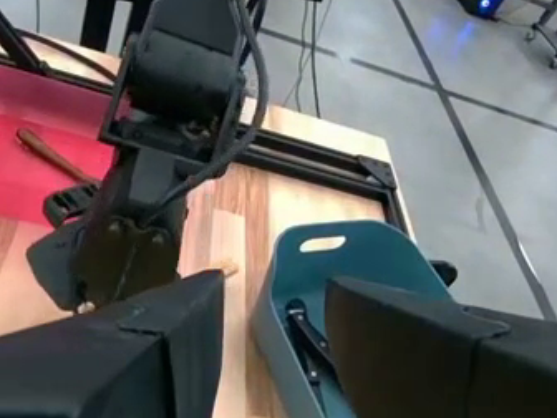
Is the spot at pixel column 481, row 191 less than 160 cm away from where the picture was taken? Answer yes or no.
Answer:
no
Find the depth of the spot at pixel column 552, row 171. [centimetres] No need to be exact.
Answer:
331 cm
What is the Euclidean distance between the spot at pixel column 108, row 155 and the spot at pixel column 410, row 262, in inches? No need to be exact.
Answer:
16 in
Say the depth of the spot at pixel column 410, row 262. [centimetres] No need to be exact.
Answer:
61 cm
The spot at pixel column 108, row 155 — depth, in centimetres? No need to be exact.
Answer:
69 cm
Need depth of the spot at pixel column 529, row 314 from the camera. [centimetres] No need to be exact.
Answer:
231 cm
